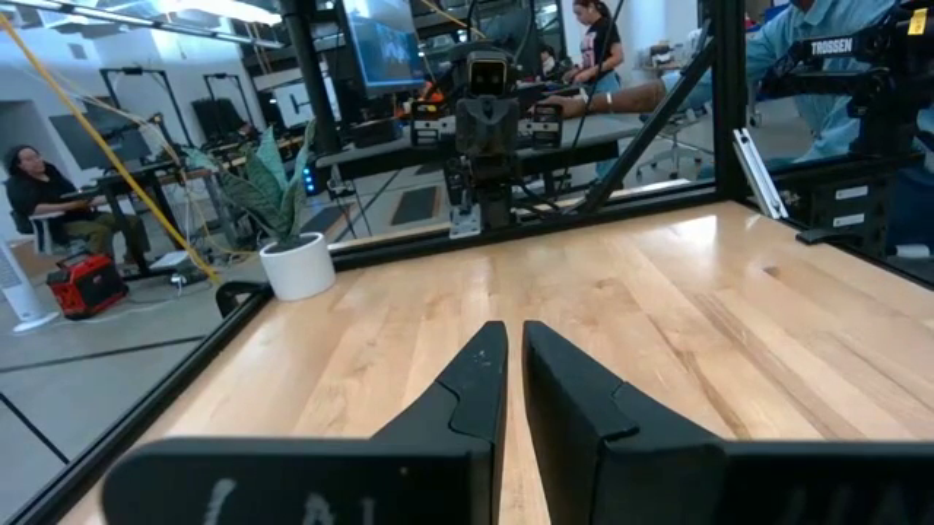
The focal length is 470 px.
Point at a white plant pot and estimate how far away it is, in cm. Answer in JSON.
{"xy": [299, 269], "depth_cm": 69.4}
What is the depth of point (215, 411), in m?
0.461
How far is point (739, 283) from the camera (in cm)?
49.1
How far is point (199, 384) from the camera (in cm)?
51.9
